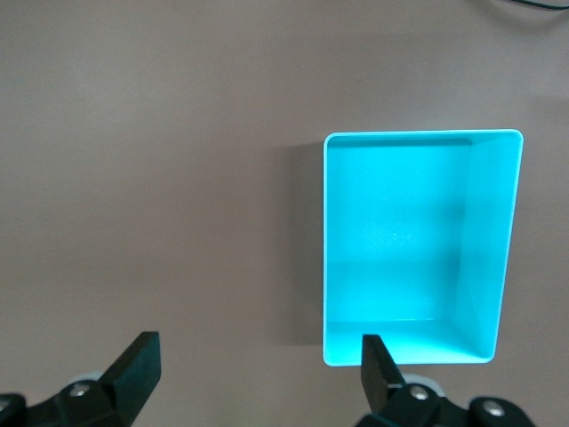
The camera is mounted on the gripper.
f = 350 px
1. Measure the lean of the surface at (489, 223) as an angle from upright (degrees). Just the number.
5
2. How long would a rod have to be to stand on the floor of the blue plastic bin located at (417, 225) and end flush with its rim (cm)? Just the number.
9.4
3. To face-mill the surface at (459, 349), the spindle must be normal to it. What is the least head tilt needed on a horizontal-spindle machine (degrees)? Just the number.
0
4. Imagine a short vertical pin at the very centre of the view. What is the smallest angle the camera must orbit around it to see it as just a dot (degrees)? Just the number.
13
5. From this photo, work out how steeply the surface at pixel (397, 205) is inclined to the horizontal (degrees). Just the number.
0
